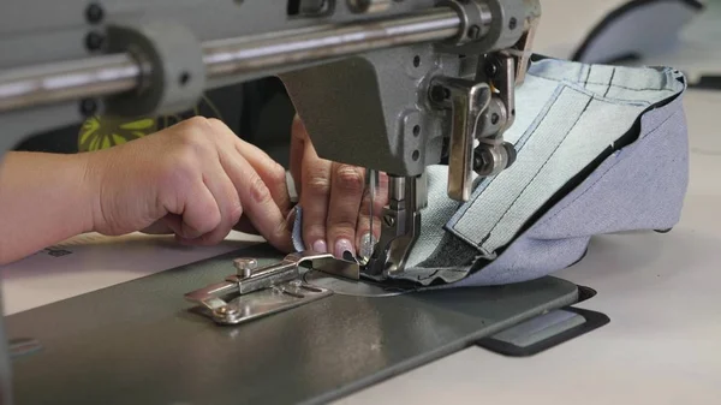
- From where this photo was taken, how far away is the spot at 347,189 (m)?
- The spot at 347,189 is at a depth of 0.922 metres.
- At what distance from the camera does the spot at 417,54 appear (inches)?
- The z-distance from the camera to the spot at 417,54 is 31.5 inches.
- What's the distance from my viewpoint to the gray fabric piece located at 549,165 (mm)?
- The estimated depth of the gray fabric piece located at 549,165 from the camera is 915 millimetres.
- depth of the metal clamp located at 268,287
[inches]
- The camera is separated from the metal clamp located at 268,287 by 33.0 inches.
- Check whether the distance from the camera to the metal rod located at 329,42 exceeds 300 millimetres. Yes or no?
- yes
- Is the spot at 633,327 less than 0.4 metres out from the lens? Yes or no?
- no
